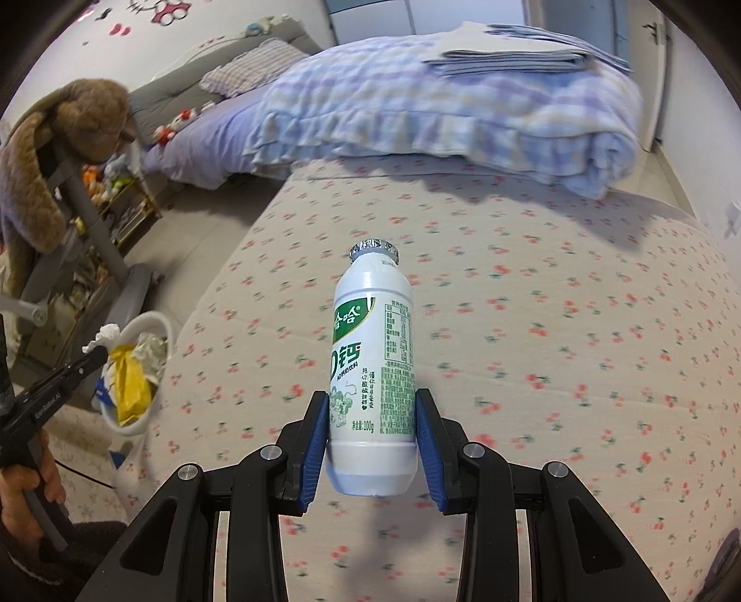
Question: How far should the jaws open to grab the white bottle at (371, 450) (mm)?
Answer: Just about 33 mm.

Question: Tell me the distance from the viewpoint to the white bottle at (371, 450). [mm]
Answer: The white bottle at (371, 450) sits about 94 mm away.

